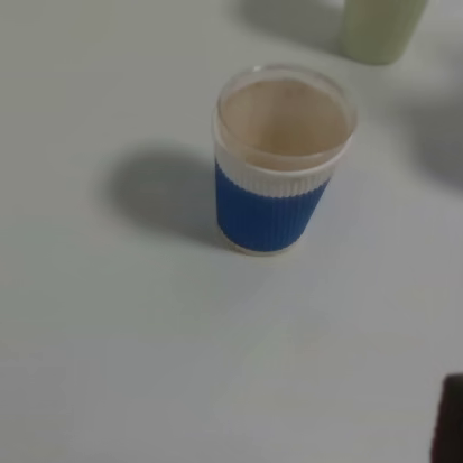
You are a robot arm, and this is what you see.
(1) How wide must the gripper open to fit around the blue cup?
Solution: Around 4.3 cm, I'd say.
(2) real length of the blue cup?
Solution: About 7.1 cm, I think.
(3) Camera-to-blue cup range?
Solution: Estimated at 23.1 cm.
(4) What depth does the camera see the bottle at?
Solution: 30.5 cm.
